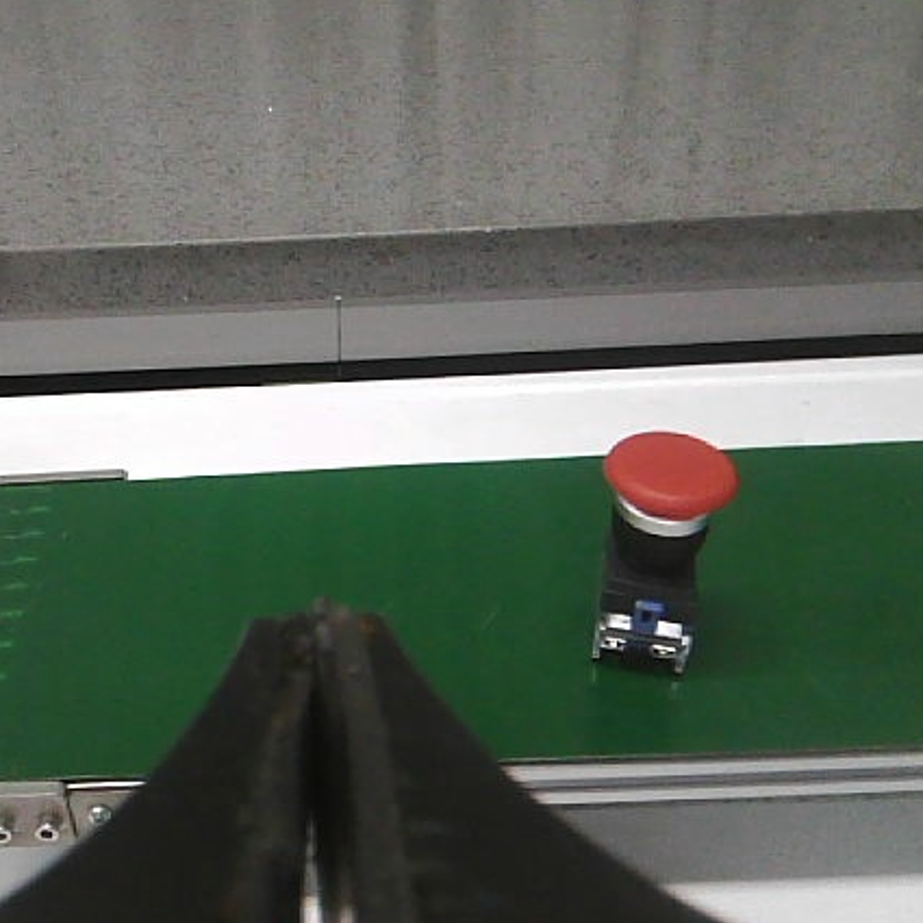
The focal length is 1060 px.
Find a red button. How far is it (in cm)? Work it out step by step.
Pixel: (669, 474)
Opposite edges: (607, 475), (737, 475)
Span in pixels = 737 - 607 = 130 px
Physical span: about 3.9 cm
Depth = focal length * physical span / span in pixels = 1060 * 3.9 / 130 = 31.8 cm
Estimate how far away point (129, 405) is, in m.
0.616
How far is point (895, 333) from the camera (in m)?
0.619
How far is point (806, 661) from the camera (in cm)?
35.6
